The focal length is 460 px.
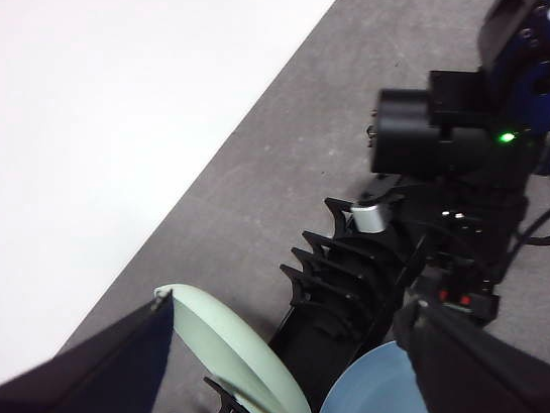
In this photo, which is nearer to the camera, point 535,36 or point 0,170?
point 535,36

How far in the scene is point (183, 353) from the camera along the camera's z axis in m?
0.623

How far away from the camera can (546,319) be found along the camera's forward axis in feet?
1.289

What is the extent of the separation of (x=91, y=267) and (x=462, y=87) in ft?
2.219

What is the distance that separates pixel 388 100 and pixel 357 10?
68.6 centimetres

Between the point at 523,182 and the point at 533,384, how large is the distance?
0.250 metres

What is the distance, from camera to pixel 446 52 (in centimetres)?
68.4

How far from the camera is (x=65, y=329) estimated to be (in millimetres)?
778

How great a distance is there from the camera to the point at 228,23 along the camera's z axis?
842 mm

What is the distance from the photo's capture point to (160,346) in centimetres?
11.8

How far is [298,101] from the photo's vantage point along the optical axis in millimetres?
825

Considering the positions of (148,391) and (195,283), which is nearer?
(148,391)

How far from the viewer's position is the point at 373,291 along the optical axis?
450 millimetres

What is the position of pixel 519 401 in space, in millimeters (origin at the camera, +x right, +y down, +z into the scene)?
(41, 33, 76)

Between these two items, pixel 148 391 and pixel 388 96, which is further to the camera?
pixel 388 96

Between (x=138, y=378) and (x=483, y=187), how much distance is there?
26.3 centimetres

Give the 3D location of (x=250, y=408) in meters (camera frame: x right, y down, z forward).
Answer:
(-0.025, 0.213, 0.482)

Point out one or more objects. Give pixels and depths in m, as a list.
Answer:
- green plate [245,357]: 0.339 m
- rack [346,284]: 0.451 m
